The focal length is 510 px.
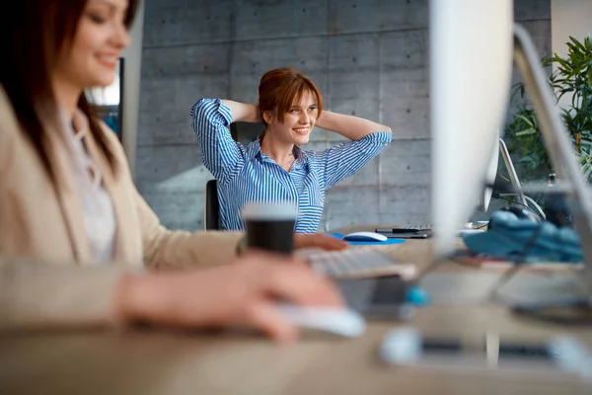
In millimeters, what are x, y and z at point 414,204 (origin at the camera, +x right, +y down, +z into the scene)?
(1141, 71, 4852)

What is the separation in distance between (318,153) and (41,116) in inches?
74.9

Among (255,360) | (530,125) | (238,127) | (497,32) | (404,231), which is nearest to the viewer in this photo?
(255,360)

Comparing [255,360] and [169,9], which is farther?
[169,9]

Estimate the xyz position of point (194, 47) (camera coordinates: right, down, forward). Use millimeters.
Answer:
(-1085, -1604, 5426)

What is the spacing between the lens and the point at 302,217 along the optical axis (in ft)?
7.45

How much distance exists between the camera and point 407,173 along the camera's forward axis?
15.9 ft

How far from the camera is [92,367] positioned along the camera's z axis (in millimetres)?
389

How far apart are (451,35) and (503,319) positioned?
297mm

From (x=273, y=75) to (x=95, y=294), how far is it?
211 centimetres

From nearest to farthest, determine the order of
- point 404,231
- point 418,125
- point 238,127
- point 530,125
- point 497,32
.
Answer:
point 497,32
point 404,231
point 238,127
point 530,125
point 418,125

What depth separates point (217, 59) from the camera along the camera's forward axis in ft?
17.6

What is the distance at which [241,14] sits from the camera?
17.4 ft

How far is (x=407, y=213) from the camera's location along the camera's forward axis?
16.0ft

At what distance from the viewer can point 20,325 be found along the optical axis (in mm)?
445

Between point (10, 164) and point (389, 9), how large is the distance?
15.8 feet

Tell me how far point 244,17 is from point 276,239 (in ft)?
16.3

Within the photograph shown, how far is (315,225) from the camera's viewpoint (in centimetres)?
235

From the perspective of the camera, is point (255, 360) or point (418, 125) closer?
point (255, 360)

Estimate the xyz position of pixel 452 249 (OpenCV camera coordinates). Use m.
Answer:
(0.16, 0.05, 0.51)

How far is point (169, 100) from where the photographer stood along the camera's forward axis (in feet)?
17.9

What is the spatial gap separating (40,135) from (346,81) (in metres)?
4.49

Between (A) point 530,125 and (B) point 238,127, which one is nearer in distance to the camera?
(B) point 238,127
